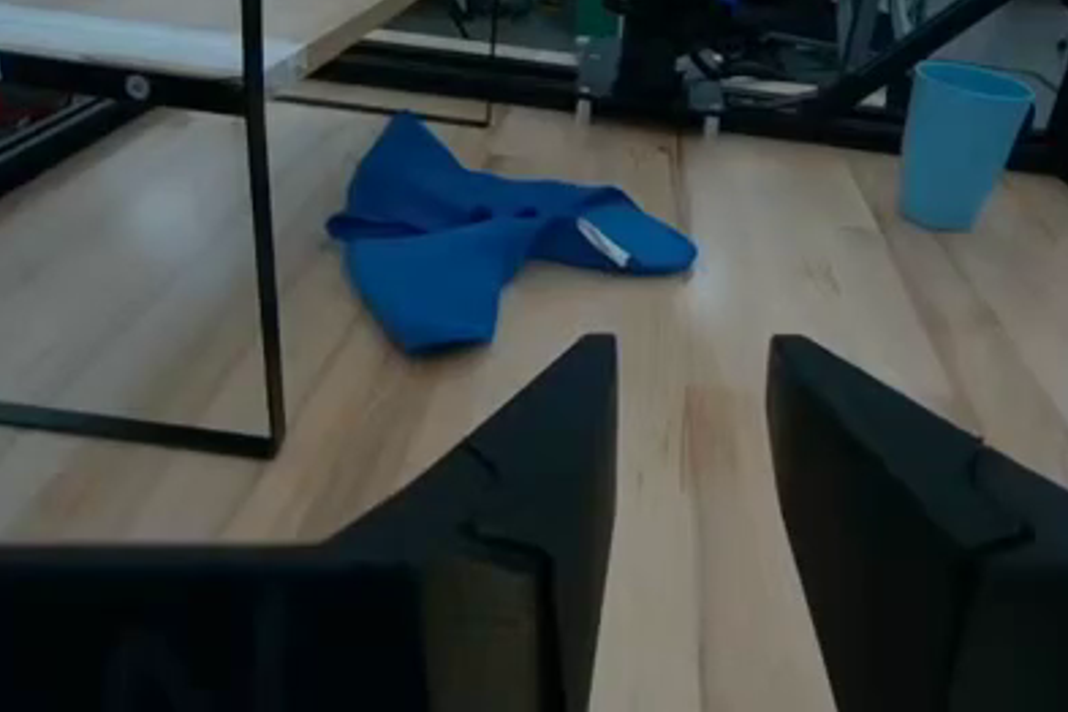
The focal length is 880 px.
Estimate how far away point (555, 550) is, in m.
0.065
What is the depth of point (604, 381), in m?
0.090
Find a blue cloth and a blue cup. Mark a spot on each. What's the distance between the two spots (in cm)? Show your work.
Blue cloth: pixel (444, 226), depth ≈ 49.4 cm
Blue cup: pixel (968, 101), depth ≈ 57.1 cm
Offset across the image ≈ 33.5 cm
Depth offset = 57.1 − 49.4 = 7.7 cm
Total distance = √(offset across the image² + depth offset²) = √(33.5² + 7.7²) = 34.4 cm
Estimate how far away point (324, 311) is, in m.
0.424
